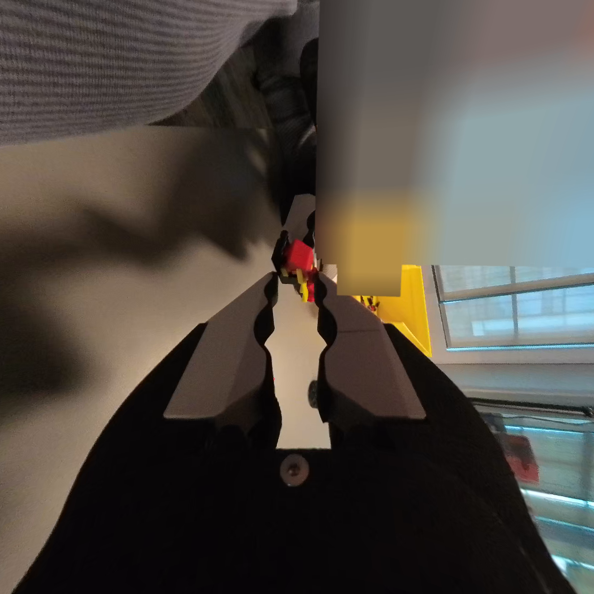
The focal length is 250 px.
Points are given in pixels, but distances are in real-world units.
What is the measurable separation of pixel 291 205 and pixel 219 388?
0.181 m

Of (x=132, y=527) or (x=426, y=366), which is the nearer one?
(x=132, y=527)

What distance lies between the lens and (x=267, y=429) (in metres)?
0.222

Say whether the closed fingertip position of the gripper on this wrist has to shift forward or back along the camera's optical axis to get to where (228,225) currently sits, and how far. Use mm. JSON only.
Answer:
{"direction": "forward", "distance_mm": 69}

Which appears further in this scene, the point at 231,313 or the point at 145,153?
the point at 145,153

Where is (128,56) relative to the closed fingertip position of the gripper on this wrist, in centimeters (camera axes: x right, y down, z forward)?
(-6.7, -8.2, -5.4)

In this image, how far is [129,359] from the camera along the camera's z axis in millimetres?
141

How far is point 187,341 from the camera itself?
0.088m

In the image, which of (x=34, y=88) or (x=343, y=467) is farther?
(x=34, y=88)

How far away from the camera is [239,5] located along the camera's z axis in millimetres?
143

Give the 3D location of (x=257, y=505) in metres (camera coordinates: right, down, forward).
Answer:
(-0.007, 0.038, 0.045)

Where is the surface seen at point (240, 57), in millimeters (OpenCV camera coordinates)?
(-325, -1389, 1445)

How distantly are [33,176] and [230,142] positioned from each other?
6.49 inches

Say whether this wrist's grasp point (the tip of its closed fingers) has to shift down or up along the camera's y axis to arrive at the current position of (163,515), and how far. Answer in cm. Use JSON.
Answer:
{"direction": "down", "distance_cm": 5.2}

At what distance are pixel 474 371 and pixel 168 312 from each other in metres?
3.753

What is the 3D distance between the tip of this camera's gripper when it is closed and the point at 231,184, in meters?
0.136

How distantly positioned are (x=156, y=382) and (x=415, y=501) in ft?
0.228

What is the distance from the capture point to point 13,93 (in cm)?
7.2

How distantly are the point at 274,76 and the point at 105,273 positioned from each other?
315mm

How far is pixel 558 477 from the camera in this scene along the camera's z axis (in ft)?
11.707

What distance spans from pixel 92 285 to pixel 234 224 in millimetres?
125

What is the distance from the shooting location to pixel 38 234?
0.383 feet

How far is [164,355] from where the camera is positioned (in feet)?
0.519

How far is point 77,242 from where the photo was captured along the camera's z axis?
12.9cm

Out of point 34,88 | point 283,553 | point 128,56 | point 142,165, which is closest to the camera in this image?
point 283,553

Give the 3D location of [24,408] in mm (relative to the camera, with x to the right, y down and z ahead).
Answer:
(-115, 47, 105)

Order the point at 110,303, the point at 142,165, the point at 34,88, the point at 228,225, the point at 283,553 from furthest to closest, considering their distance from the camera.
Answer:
the point at 228,225, the point at 142,165, the point at 110,303, the point at 34,88, the point at 283,553
